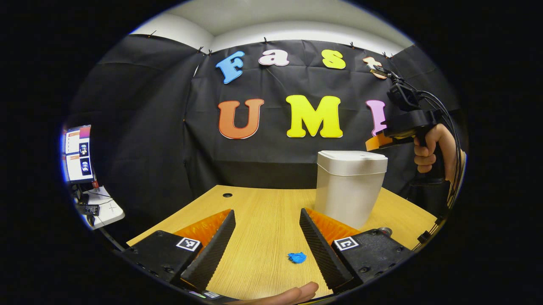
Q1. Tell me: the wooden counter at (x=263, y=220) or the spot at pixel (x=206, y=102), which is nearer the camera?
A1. The wooden counter at (x=263, y=220).

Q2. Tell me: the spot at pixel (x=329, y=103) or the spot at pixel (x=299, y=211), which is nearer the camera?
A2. The spot at pixel (x=299, y=211).

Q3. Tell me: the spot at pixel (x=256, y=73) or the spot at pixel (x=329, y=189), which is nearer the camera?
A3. The spot at pixel (x=329, y=189).

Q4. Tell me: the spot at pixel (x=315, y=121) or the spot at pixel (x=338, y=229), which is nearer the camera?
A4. The spot at pixel (x=338, y=229).

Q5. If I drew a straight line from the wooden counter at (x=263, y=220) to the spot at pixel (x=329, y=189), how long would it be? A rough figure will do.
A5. About 27 cm.

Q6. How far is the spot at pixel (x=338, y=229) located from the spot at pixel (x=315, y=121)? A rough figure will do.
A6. About 72 cm.

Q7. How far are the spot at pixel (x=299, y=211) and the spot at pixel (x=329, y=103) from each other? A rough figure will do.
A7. About 69 cm.

